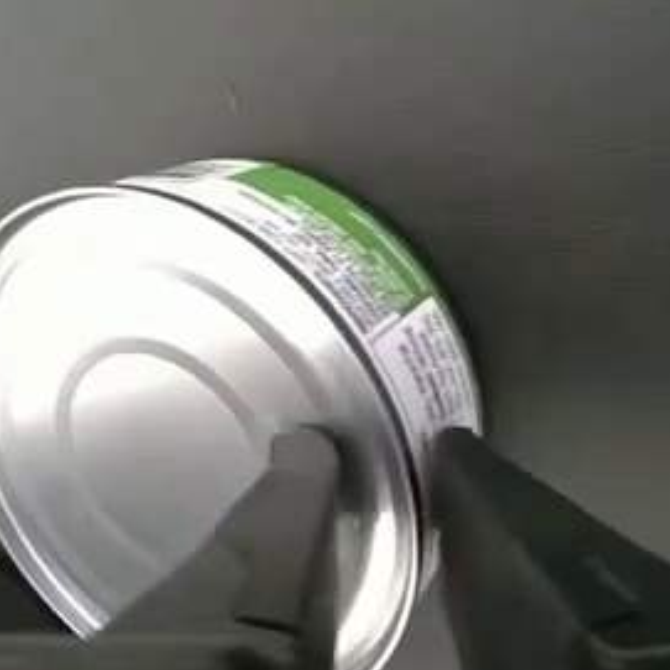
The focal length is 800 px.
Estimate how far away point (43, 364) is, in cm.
11.8
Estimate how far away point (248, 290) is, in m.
0.097
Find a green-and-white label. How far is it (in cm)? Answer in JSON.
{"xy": [359, 268], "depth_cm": 10.1}
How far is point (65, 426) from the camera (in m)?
0.121
